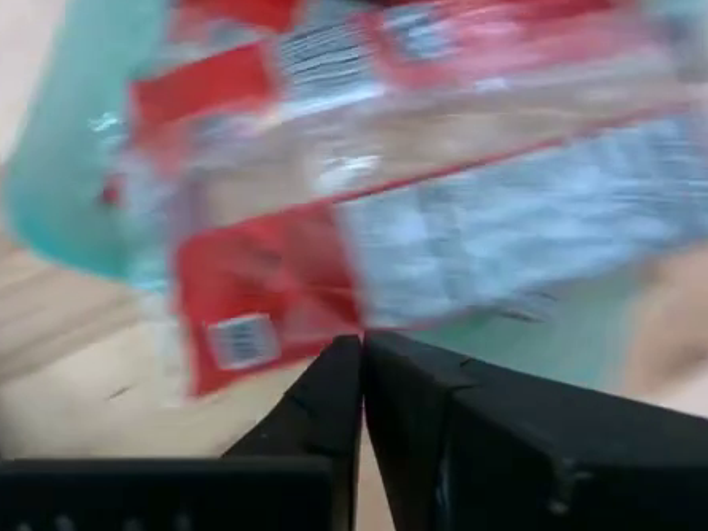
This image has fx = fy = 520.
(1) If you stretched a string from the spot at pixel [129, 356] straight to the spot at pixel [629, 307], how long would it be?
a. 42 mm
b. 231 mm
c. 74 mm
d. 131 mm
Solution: b. 231 mm
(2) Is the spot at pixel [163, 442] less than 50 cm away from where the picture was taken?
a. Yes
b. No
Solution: a. Yes
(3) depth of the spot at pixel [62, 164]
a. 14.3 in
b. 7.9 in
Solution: b. 7.9 in
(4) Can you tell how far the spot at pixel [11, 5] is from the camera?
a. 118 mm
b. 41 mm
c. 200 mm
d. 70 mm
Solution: c. 200 mm
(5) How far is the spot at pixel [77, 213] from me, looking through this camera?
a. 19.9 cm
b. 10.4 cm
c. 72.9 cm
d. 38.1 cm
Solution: a. 19.9 cm
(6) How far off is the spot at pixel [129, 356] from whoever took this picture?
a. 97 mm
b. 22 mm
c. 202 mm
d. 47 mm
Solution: c. 202 mm
